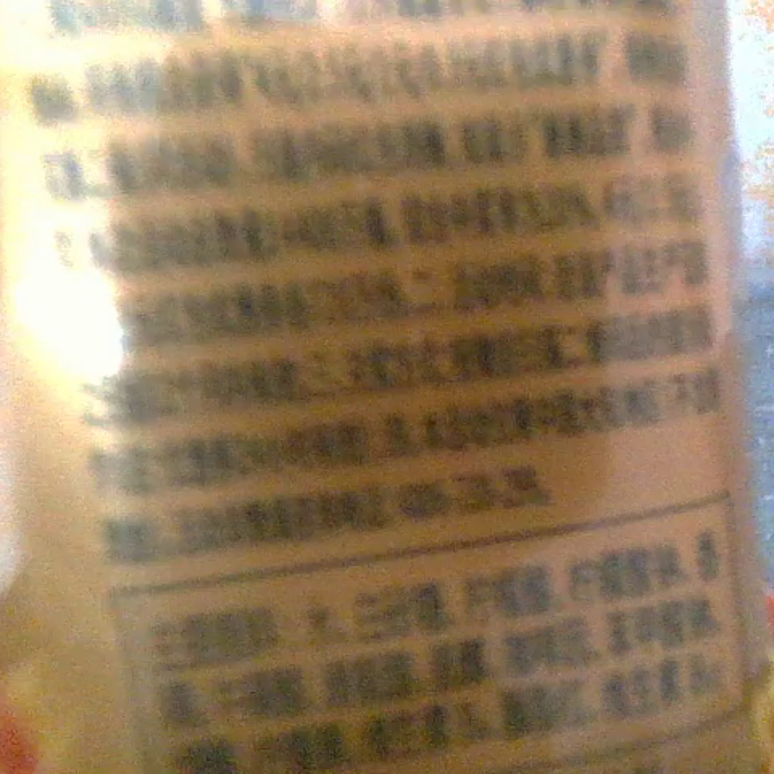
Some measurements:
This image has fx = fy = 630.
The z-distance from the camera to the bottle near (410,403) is 49 mm.
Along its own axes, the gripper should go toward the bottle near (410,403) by 0 mm to the right and 49 mm up.
